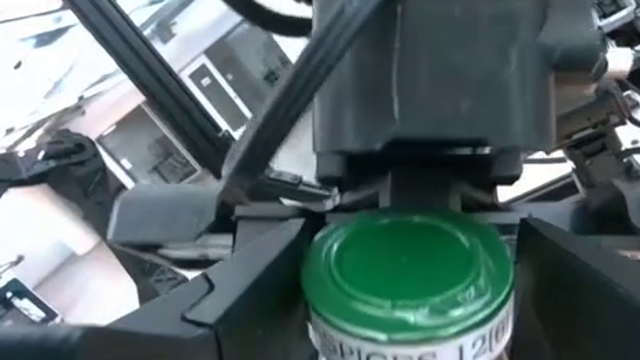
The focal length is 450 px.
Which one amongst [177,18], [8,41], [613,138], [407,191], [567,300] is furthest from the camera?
[177,18]

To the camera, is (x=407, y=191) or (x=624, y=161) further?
(x=624, y=161)

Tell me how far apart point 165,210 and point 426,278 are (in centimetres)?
8.1

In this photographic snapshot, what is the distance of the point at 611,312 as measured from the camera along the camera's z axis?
0.07m

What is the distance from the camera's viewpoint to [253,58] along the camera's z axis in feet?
16.77

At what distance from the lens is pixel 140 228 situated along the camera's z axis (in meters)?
0.13

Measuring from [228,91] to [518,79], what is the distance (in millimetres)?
5292

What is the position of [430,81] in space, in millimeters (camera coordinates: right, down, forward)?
(21, -18, 81)

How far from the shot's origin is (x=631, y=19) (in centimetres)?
165.0

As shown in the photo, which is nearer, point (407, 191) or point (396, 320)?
point (396, 320)

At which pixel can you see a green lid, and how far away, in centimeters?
(408, 272), 9.0 centimeters

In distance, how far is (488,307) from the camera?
81 millimetres

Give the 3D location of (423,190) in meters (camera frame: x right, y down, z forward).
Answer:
(0.028, 0.003, 0.119)

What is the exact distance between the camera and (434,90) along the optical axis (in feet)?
0.26

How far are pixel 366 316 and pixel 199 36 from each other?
529.0 centimetres

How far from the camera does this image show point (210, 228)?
132 mm

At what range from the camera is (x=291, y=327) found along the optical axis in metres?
0.09

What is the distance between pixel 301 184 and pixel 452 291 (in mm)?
450

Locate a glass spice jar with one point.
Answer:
(408, 356)
